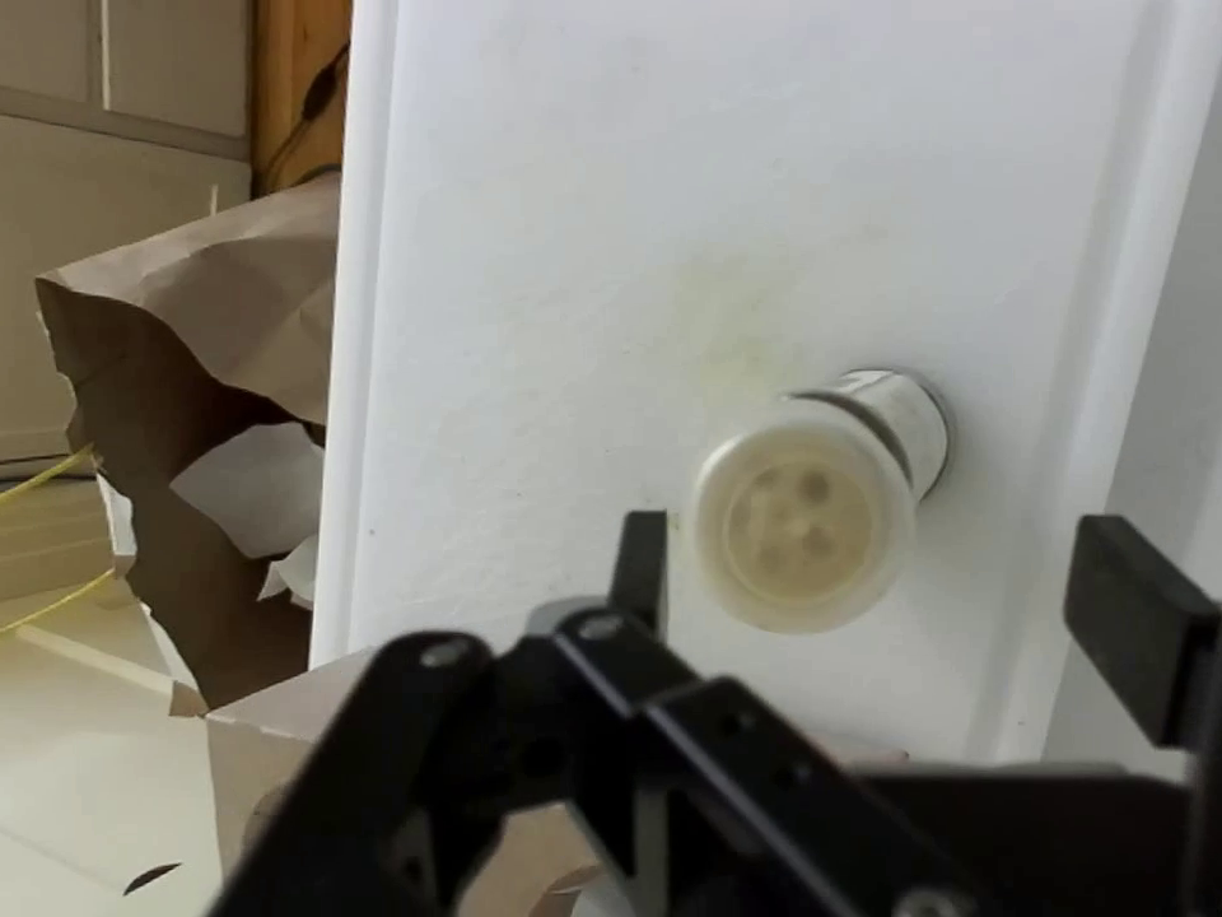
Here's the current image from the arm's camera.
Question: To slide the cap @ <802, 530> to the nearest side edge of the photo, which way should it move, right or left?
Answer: Right

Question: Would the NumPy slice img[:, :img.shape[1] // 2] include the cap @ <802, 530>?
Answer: No

